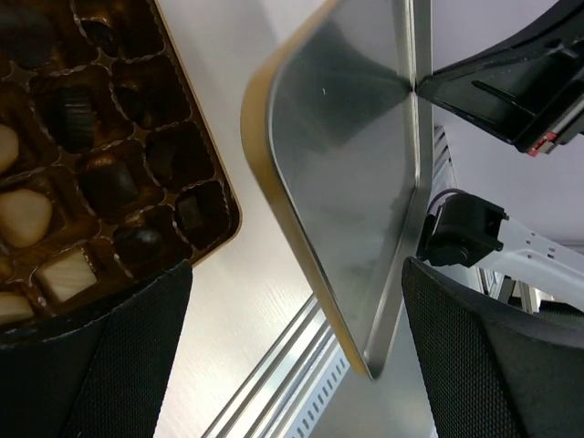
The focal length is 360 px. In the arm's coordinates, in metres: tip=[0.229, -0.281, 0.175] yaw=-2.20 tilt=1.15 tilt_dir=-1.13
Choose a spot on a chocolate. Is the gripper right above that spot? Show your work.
Chocolate: pixel (139, 244)
Where the gripper would land: (155, 256)
Gap right in the picture ~ -0.009 m
Gap up in the picture ~ 0.009 m
Picture right, in the arm's axes = (cos(yaw), sin(yaw)) = (cos(-2.20), sin(-2.20)) = (-0.589, -0.808)
Picture up, in the arm's axes = (-sin(yaw), cos(yaw)) = (0.808, -0.589)
Move = gap right * picture right + gap up * picture up = -0.009 * (-0.589, -0.808) + 0.009 * (0.808, -0.589) = (0.013, 0.002) m
New position = tip + move = (0.229, -0.281) + (0.013, 0.002) = (0.242, -0.279) m
Distance to move = sqrt(0.013**2 + 0.002**2) = 0.013 m
Lined up (within 0.02 m)? 0.013 < 0.02, so yes
